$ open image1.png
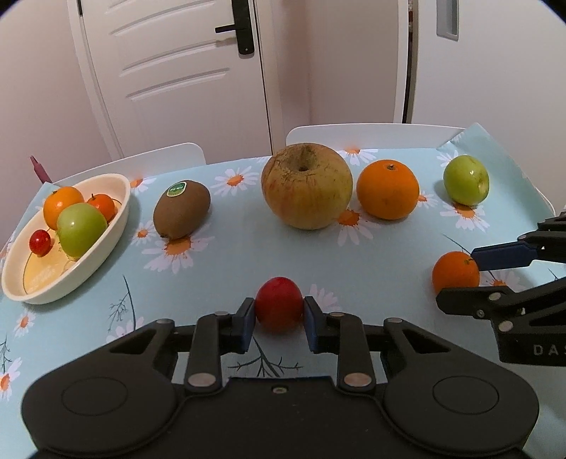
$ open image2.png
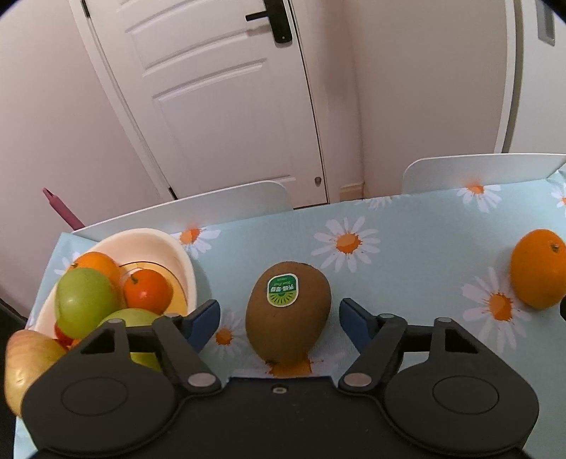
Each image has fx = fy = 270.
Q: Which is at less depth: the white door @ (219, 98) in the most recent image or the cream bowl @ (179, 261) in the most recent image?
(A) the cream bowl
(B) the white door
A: A
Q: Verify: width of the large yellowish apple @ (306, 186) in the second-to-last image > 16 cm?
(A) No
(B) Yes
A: A
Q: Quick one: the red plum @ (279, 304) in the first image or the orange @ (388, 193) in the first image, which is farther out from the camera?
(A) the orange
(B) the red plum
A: A
